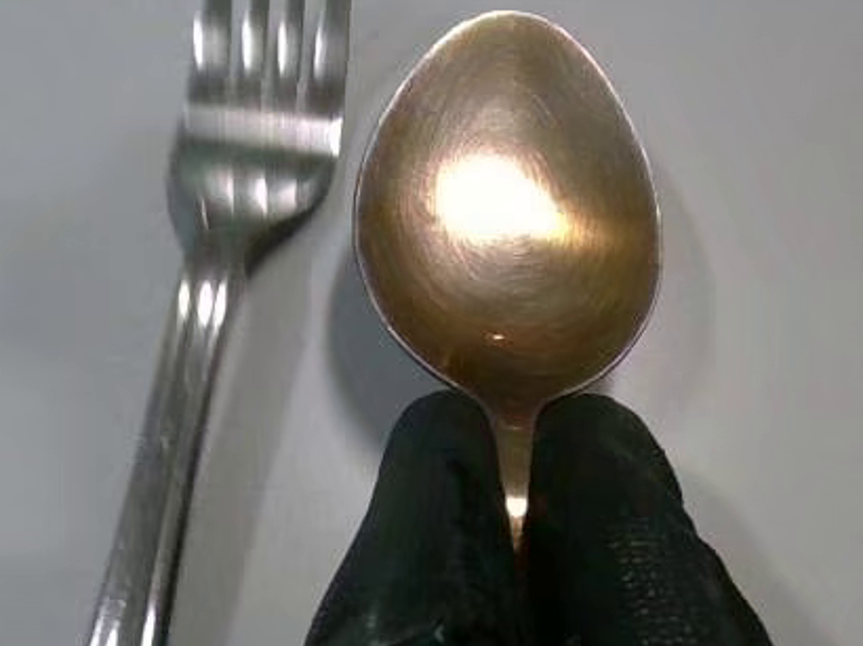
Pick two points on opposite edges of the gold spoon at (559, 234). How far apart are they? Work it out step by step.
Actual size: about 4.2 cm
Opposite edges: (396, 335), (652, 177)
Size in pixels = sqrt((652 - 396)^2 + (335 - 177)^2) = 301 px
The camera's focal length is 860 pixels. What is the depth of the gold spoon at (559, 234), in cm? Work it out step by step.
Distance = focal length * actual size / size in pixels = 860 * 4.2 / 301 = 12.0 cm
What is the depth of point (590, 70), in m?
0.12
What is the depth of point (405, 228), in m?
0.11
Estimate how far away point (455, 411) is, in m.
0.09
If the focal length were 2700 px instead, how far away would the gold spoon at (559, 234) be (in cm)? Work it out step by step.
Distance = focal length * actual size / size in pixels = 2700 * 4.2 / 301 = 37.7 cm
